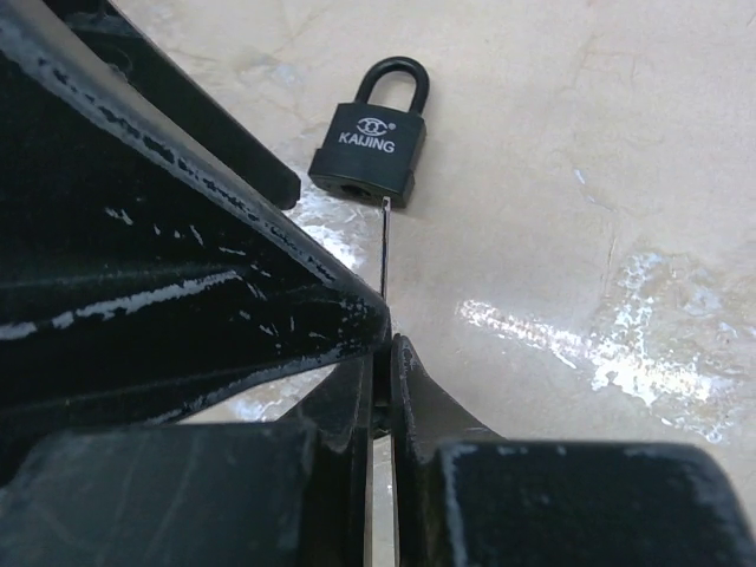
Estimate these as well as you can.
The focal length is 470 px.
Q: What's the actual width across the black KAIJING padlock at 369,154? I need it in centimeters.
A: ~5 cm
